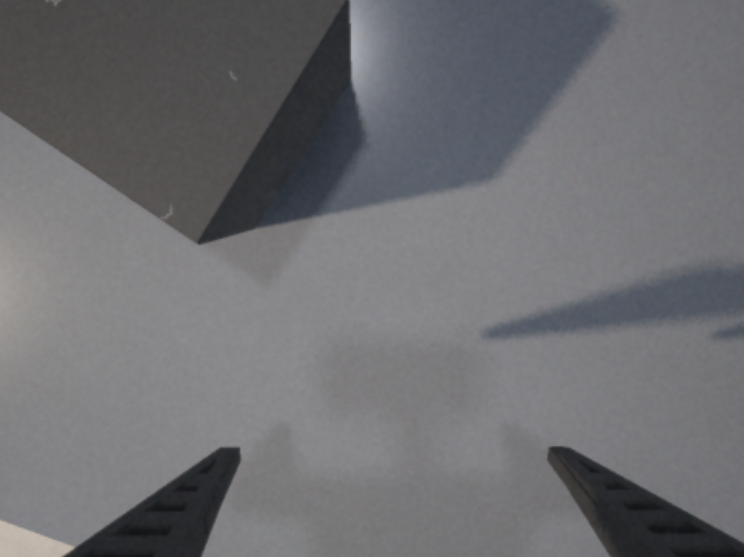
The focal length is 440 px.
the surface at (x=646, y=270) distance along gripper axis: 5.8 cm
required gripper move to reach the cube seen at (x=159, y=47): left 4.8 cm, up 9.1 cm, back 0.1 cm
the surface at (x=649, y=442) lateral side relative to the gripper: right
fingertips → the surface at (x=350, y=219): 8.1 cm
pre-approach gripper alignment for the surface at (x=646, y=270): right 9.5 cm, up 3.8 cm
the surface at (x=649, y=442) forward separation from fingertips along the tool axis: 5.8 cm
